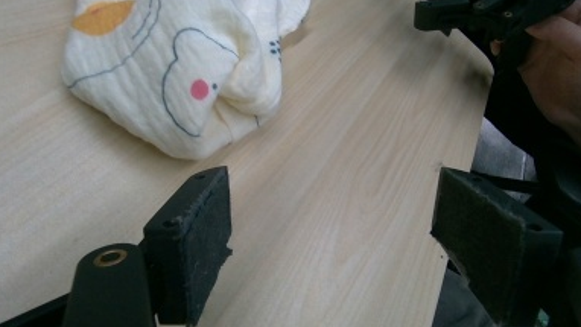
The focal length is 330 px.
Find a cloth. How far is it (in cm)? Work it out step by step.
Position in the image: (172, 64)
Opposite edges: (63, 73), (280, 73)
Apparent size = 280 - 63 = 217 px
True size ≈ 9.9 cm
Distance = focal length × true size / apparent size = 330 × 9.9 / 217 = 15.1 cm
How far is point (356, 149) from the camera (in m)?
0.228
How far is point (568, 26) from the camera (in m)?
0.269
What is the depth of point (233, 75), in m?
0.154
